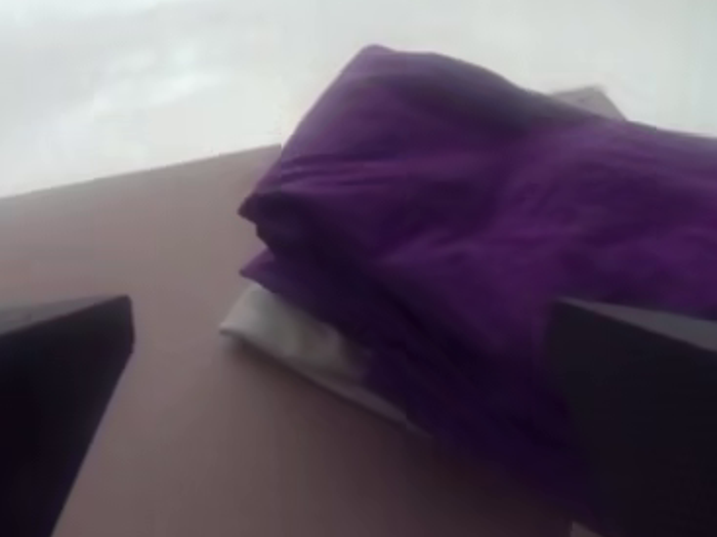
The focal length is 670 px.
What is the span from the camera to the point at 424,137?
340 millimetres

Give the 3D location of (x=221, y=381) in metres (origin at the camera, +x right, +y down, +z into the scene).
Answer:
(-0.080, 0.069, 0.390)

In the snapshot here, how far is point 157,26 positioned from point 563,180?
474mm

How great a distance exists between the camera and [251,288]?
0.412 m

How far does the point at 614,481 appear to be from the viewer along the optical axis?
0.090 metres

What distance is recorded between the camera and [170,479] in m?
0.344

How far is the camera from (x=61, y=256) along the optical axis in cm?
49.1

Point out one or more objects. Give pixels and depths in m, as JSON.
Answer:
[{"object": "white cloth", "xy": [309, 350], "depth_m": 0.368}]

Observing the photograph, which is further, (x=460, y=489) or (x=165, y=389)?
(x=165, y=389)

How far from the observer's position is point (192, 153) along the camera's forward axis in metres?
0.704

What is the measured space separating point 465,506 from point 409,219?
144 millimetres

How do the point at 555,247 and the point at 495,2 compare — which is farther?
the point at 495,2

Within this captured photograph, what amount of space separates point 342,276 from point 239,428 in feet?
0.378

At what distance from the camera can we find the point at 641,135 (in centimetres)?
31.0

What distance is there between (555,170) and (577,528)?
0.171 metres

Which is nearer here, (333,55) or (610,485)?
(610,485)

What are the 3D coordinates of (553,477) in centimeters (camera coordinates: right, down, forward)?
(8.1, 9.0, 26.6)

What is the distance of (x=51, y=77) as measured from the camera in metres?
0.632
